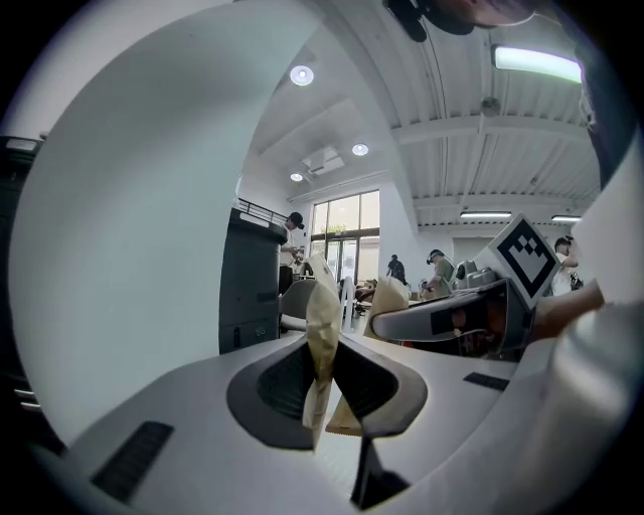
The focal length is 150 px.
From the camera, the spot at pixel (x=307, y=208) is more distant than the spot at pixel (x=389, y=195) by 2130 mm.
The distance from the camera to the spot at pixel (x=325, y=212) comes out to 6488 mm.
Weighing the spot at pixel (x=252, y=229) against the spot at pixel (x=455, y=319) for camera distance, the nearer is the spot at pixel (x=455, y=319).
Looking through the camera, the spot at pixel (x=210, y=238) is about 119 mm away.
